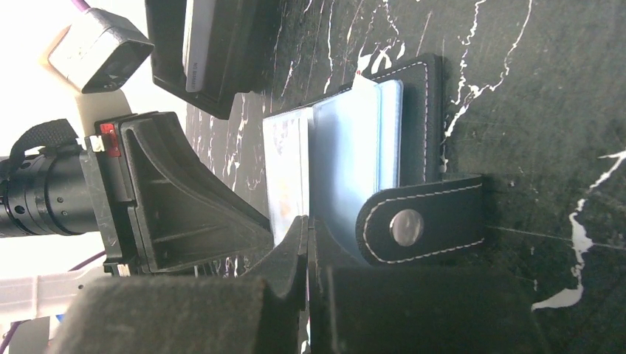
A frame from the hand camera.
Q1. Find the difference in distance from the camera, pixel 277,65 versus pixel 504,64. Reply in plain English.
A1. by 141 mm

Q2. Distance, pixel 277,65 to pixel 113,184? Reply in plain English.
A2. Around 135 mm.

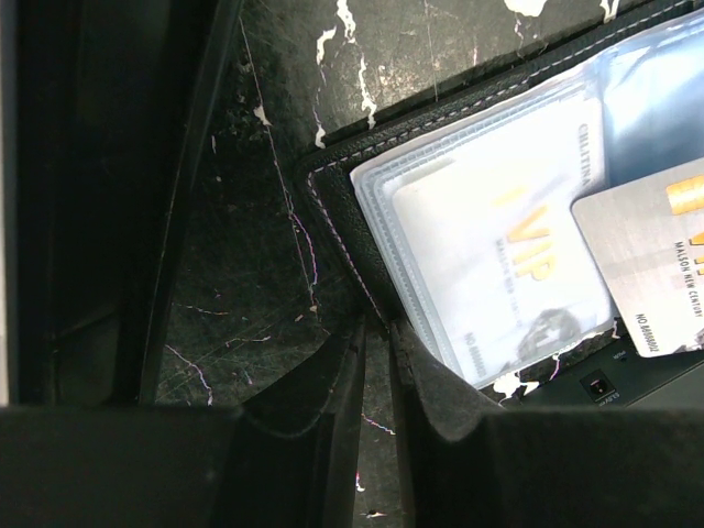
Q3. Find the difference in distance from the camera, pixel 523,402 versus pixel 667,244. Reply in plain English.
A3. by 68 mm

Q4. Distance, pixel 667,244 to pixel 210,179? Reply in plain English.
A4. Around 121 mm.

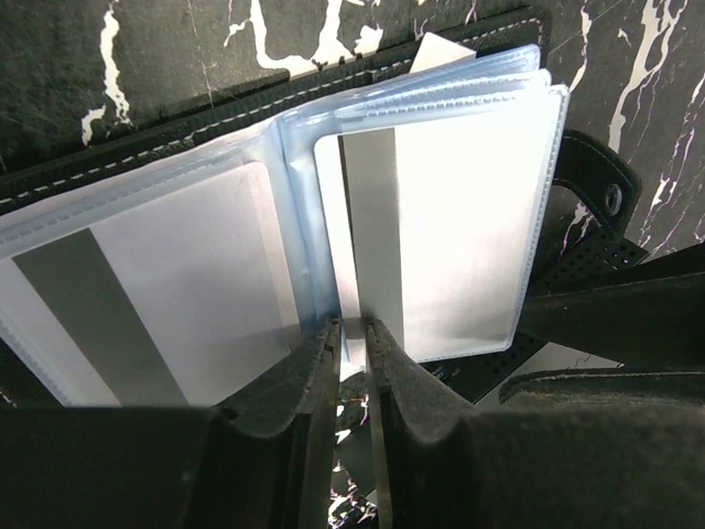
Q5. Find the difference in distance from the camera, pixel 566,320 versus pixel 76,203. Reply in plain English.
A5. by 64 mm

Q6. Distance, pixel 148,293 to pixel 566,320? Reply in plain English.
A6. Around 127 mm.

